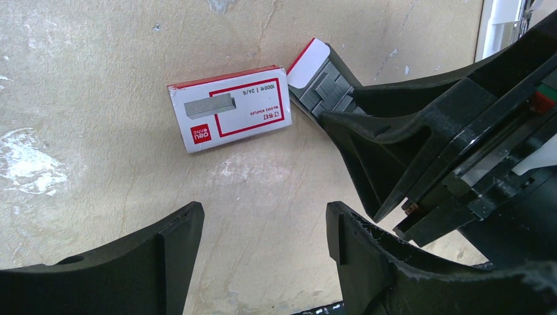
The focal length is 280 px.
Q1. Teleop here, how wide is the box at [230, 106] so I can set the jaws? Roughly is fine. Write numbers in words.
A1. four centimetres

Q2. What is the true length of the box at [230, 106], not its size in pixels? Roughly is fine. Write numbers in words.
A2. seven centimetres

Q3. Camera-to-box at [230, 106] range? Roughly is fine. Write numbers in words.
A3. sixteen centimetres

